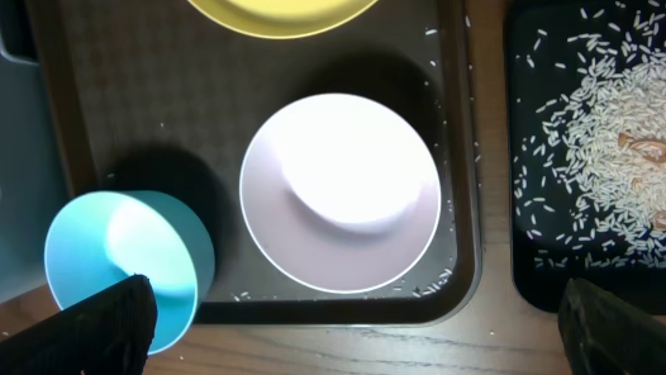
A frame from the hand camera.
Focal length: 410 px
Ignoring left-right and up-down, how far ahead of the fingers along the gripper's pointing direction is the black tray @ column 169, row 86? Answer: about 22.0 centimetres
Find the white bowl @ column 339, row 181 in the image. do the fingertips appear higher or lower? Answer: lower
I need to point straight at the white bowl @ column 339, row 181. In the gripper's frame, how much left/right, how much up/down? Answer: left: 0.9 centimetres and down: 5.7 centimetres
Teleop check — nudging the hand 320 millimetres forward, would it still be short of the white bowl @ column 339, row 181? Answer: no
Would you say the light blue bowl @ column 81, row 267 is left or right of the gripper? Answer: left
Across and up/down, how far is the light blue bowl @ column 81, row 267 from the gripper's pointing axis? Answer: left: 20.6 centimetres and down: 12.9 centimetres
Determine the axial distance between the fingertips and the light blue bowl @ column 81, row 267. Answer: about 17.4 centimetres
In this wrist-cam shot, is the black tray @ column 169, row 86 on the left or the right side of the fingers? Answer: left
